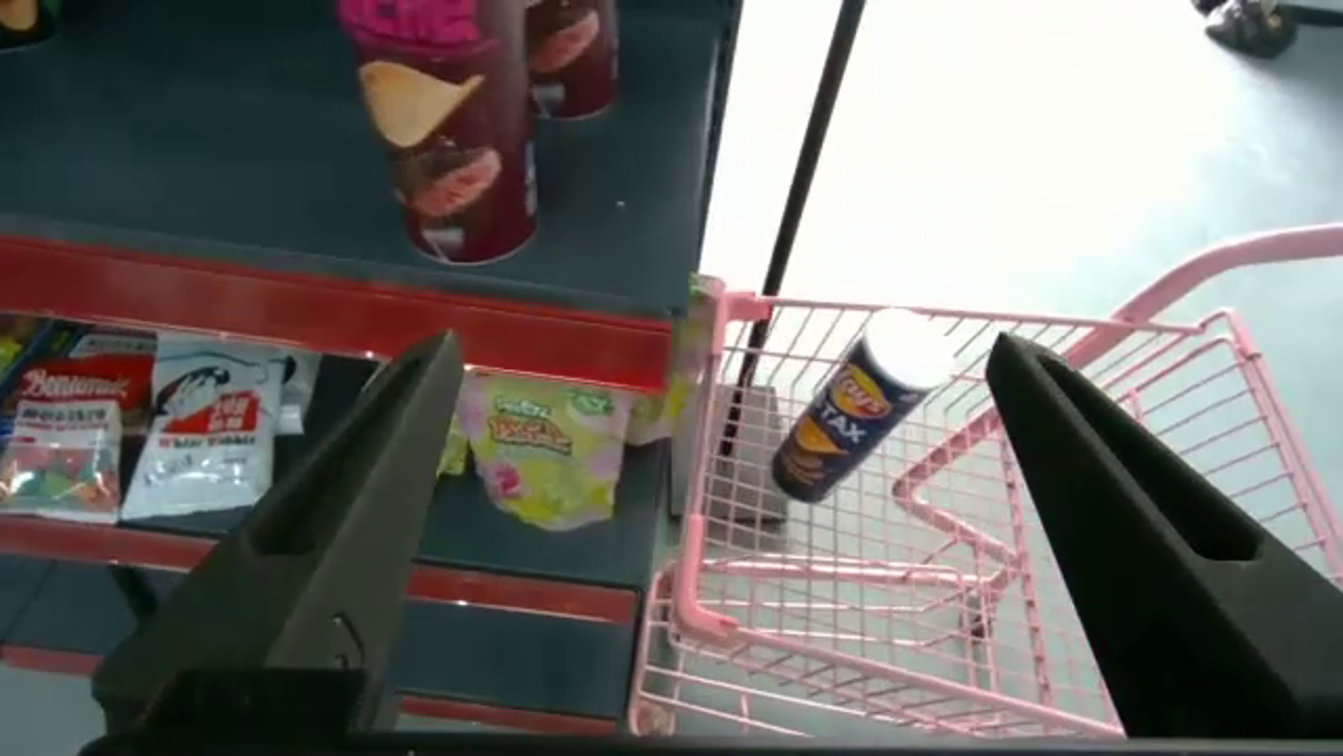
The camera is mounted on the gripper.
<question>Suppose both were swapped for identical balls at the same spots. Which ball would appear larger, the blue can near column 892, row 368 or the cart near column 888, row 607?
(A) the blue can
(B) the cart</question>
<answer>A</answer>
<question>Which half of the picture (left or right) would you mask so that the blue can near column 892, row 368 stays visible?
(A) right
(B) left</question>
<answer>B</answer>
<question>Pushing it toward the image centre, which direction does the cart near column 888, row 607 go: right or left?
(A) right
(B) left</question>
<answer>B</answer>
